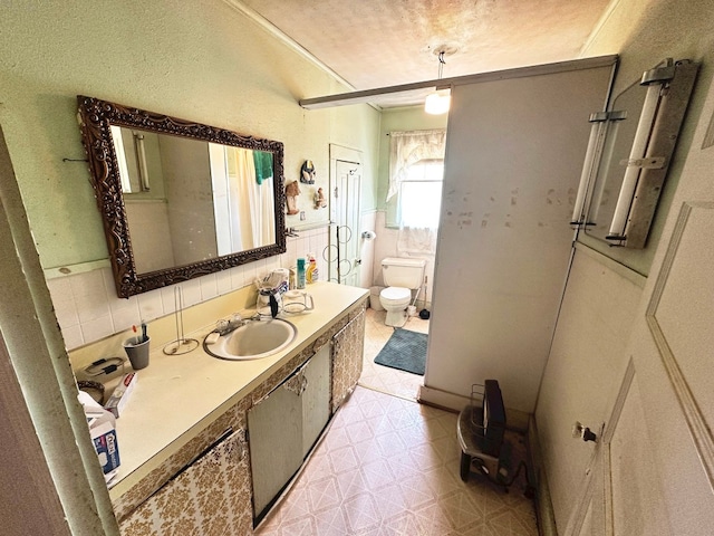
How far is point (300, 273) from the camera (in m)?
1.994
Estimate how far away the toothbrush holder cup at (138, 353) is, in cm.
108.9
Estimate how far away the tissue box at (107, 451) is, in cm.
69.6
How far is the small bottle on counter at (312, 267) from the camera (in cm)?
212.1
